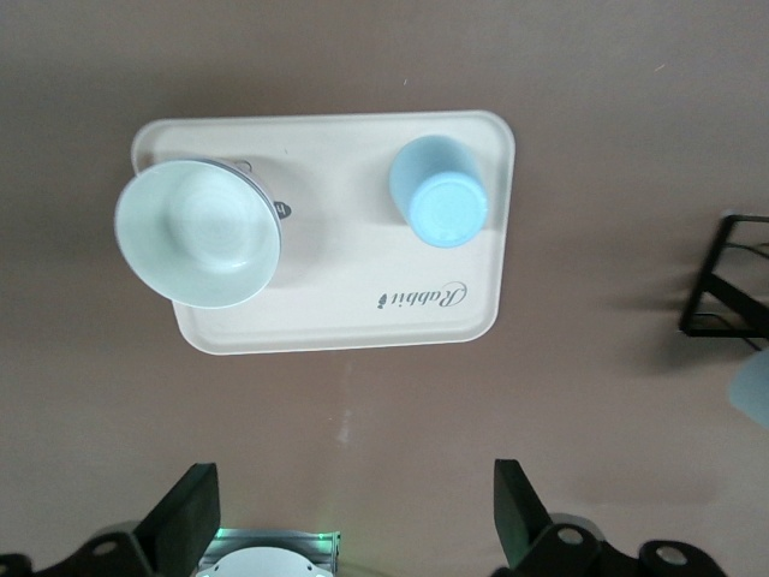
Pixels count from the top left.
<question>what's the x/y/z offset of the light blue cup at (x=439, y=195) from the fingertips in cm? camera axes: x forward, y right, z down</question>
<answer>(15.4, 4.5, -12.9)</answer>
